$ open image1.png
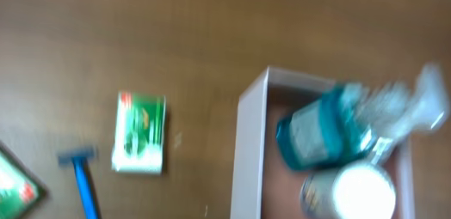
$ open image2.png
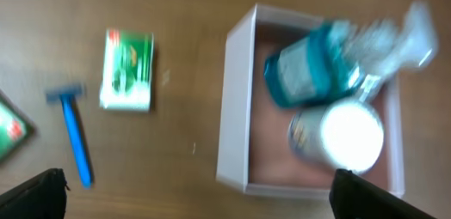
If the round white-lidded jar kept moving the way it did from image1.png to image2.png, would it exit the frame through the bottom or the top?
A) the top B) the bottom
A)

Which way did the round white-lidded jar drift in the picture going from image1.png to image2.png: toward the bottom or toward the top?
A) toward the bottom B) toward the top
B)

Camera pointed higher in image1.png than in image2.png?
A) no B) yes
B)

